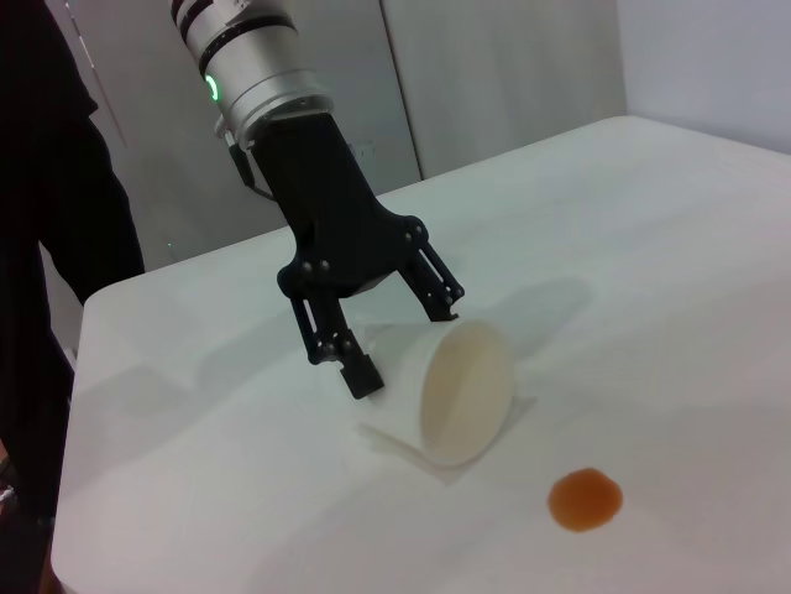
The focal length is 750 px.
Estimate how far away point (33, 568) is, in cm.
139.3
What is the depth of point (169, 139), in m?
1.94
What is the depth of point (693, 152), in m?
0.69
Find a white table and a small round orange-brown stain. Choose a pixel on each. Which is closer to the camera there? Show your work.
White table: pixel (692, 236), depth ≈ 54.5 cm
Small round orange-brown stain: pixel (583, 499), depth ≈ 33.9 cm
Depths: 33.9 < 54.5
Closer to the camera: small round orange-brown stain
